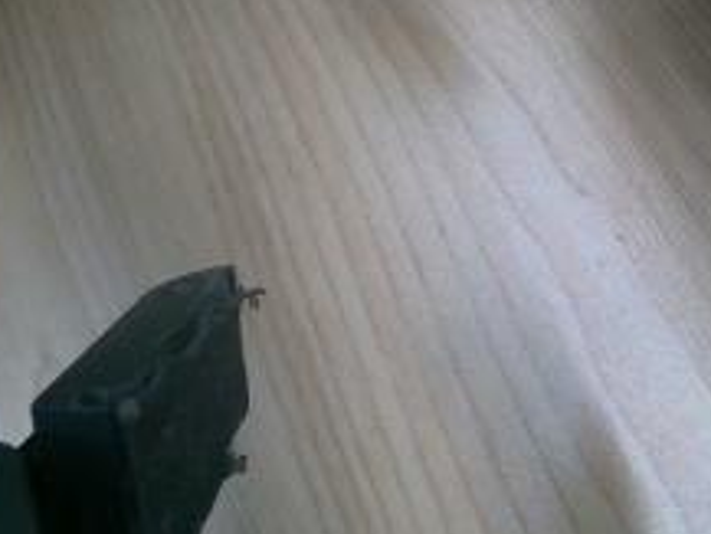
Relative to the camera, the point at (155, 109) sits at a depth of 19 cm.
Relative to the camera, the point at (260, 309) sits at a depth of 16 cm.
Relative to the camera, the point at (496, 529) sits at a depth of 14 cm.
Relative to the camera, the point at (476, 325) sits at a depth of 15 cm.
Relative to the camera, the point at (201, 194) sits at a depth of 18 cm.
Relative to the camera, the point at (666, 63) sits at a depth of 17 cm.
